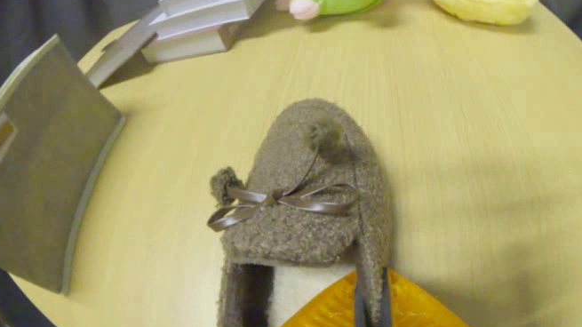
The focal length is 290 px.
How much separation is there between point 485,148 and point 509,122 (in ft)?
0.156

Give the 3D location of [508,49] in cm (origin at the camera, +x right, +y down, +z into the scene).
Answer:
(25.6, -16.9, 25.9)

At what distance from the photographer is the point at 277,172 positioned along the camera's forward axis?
167mm

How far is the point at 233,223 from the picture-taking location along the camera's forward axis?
0.498ft

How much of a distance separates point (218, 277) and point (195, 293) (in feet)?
0.090

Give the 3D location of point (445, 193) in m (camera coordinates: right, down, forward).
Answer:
(0.116, 0.027, 0.197)

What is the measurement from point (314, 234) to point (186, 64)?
376 mm

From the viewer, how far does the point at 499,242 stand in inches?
6.35

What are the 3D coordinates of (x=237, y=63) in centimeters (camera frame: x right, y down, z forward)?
(-7.8, -14.8, 36.4)

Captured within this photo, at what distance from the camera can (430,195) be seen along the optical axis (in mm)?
200

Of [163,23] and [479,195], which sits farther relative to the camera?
[163,23]

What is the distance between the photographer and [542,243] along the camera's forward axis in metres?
0.146

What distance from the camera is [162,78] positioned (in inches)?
15.81

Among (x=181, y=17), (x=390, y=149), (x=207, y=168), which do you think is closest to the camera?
(x=390, y=149)

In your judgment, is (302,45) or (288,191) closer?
(288,191)

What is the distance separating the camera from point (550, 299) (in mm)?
120

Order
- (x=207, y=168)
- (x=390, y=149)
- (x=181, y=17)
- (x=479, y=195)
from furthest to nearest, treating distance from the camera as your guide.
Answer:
(x=181, y=17), (x=207, y=168), (x=390, y=149), (x=479, y=195)

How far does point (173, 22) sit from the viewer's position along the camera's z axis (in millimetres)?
352

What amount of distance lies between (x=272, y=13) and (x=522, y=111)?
0.400m

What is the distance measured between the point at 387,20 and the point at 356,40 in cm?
7.1

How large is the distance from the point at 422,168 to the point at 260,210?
0.452 ft

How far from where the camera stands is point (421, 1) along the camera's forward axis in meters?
0.362

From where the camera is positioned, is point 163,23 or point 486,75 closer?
point 486,75
